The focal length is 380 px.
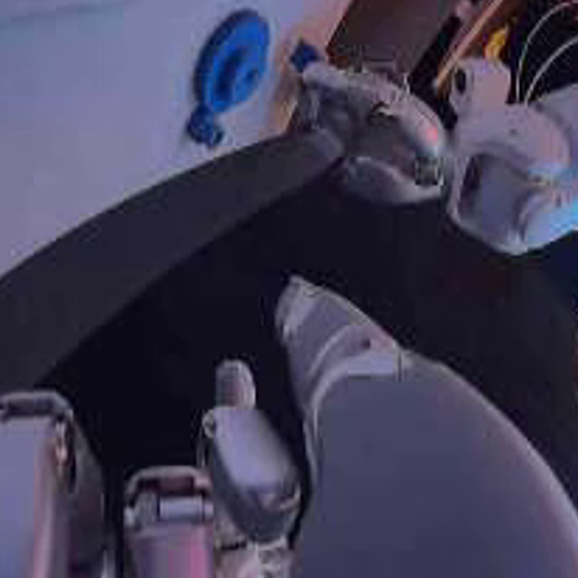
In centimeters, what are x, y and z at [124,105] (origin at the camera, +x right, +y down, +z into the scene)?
(-9.2, -8.7, 20.5)

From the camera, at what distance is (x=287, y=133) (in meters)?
0.458

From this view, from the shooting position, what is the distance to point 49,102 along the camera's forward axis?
0.158 m

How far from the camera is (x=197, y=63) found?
0.237m

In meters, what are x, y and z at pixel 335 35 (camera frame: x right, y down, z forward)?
(0.040, -0.209, 0.368)

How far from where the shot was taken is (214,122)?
27.1 centimetres

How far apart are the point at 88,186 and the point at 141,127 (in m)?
0.043

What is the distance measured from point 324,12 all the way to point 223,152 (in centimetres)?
13.2

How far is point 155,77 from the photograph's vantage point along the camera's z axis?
0.696 ft

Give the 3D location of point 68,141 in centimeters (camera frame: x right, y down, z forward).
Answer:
(-11.3, -6.7, 18.3)

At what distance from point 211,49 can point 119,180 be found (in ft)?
0.285

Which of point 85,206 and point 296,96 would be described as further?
point 296,96

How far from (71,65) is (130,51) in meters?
0.035

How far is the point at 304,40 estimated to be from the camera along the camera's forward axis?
0.327m

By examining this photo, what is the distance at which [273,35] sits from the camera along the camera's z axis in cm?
28.4

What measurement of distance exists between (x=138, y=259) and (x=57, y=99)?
0.601 ft

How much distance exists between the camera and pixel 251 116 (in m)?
0.346

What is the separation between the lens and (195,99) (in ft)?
0.852

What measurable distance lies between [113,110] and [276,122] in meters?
0.221
